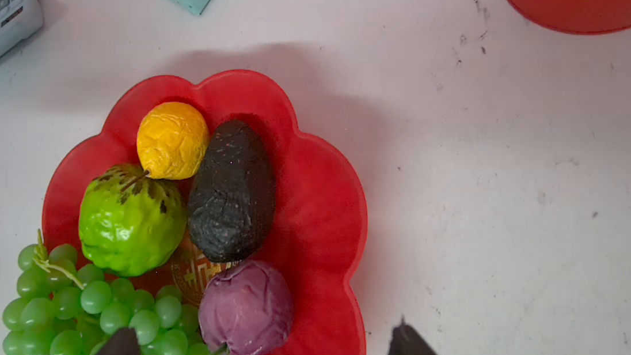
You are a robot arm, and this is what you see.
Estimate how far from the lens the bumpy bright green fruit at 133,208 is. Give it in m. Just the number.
0.250

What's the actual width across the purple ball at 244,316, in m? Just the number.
0.056

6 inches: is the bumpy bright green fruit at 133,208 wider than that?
no

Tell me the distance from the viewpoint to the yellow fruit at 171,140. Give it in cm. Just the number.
26.5

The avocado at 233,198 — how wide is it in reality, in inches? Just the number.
2.2

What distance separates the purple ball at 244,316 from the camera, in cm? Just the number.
22.0

